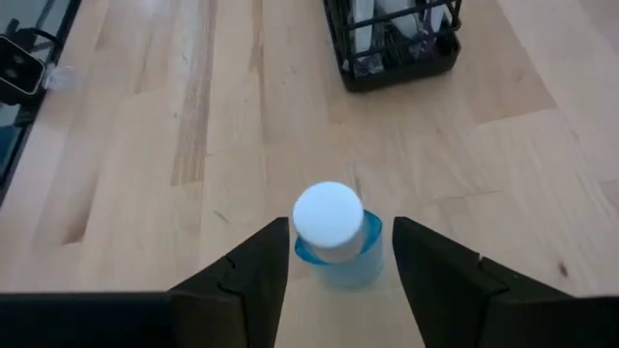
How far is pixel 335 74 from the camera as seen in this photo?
0.25m

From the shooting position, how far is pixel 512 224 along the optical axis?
0.17m

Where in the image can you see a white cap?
(331,221)

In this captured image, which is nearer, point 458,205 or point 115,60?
point 458,205

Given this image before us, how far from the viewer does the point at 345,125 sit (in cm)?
22.2

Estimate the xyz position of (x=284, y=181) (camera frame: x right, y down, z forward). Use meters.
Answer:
(-0.019, 0.004, 0.213)

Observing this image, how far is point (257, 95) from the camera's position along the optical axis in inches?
9.96

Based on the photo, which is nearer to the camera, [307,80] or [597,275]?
[597,275]

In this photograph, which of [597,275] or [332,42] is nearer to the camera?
[597,275]

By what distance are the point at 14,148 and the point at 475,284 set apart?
0.38 metres

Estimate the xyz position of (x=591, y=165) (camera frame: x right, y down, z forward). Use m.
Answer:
(0.159, -0.005, 0.175)

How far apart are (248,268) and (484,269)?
5.1 cm

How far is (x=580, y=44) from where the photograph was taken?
0.696 feet

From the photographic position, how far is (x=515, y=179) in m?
0.18

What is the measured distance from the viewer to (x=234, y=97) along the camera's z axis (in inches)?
10.13

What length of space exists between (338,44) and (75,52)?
0.31 meters

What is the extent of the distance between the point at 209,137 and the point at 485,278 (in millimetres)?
220

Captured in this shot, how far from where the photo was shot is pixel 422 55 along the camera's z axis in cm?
21.4
